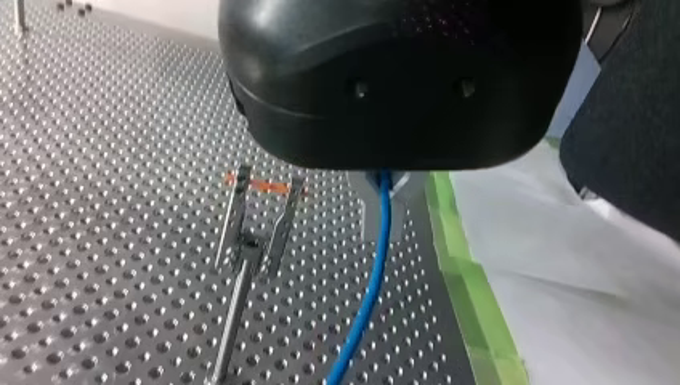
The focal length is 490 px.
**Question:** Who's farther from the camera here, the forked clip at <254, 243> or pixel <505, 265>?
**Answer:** Pixel <505, 265>

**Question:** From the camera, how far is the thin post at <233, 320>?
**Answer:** 28.1 centimeters

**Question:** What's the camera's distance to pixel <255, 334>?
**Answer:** 36.0 centimeters

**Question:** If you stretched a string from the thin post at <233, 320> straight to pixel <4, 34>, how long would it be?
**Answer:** 57.3 centimeters

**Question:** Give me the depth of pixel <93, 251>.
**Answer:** 37.7 centimeters

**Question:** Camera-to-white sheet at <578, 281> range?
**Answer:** 54.9 centimeters

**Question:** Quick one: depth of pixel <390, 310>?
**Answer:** 42.1 centimeters

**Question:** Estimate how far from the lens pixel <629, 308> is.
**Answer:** 53.3 centimeters

